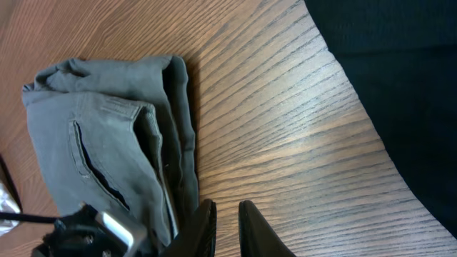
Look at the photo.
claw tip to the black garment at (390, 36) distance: 5.4 inches
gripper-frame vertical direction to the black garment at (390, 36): up
